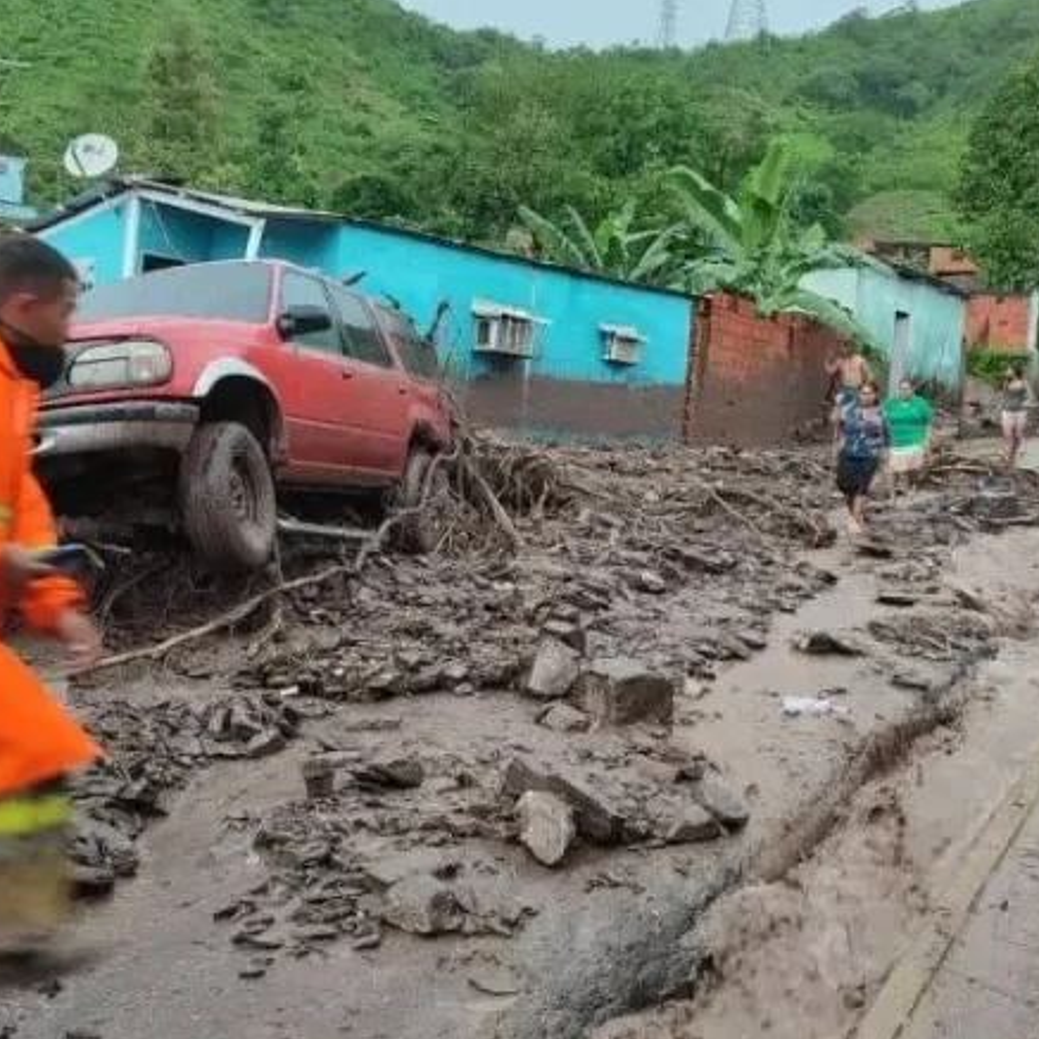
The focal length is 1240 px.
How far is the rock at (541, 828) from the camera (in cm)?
448.8
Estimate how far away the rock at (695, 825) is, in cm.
480.1
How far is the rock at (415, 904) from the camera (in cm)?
398.8
